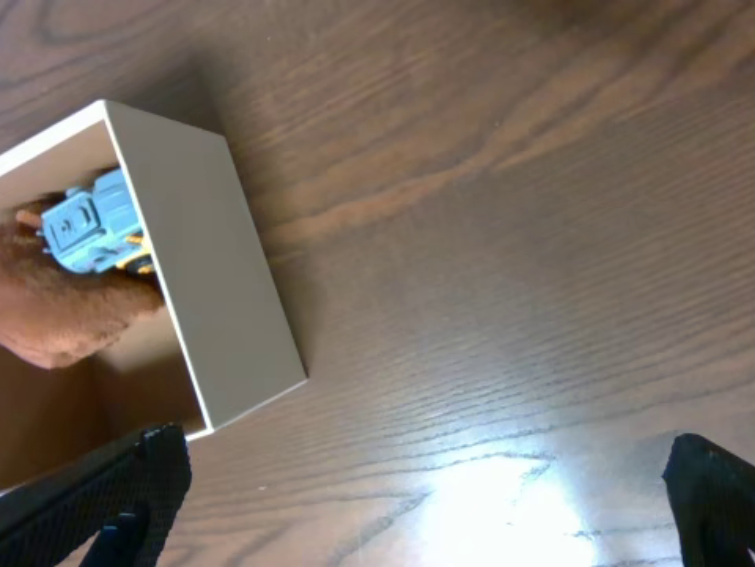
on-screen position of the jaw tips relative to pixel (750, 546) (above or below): above
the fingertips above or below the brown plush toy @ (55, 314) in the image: below
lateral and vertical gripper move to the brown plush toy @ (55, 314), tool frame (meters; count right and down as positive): (-0.237, 0.082)
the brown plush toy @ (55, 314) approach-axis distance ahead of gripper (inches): 8.3
